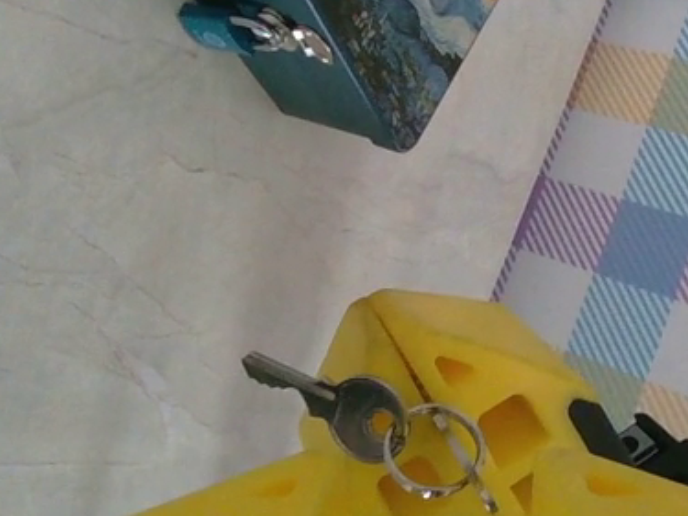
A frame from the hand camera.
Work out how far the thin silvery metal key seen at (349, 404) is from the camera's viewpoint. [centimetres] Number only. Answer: 11.6
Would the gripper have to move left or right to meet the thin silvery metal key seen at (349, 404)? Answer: left
